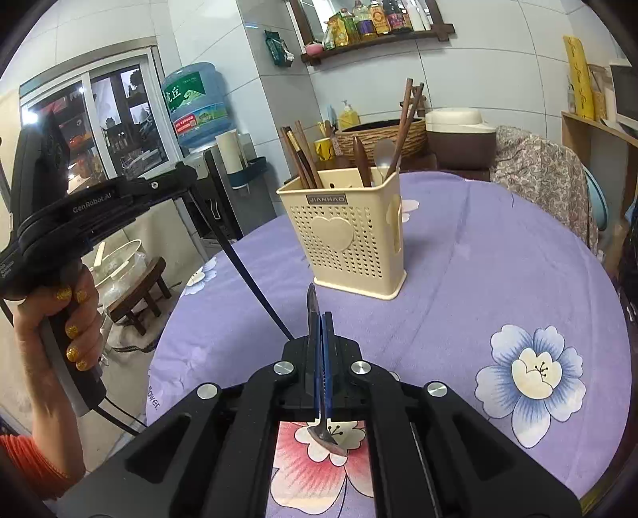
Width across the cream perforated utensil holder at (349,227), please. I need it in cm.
13.6 centimeters.

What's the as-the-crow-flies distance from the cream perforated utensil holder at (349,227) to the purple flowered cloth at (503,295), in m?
0.220 meters.

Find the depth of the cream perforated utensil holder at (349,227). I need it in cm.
27.1 centimeters.

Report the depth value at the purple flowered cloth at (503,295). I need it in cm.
24.6 centimeters.

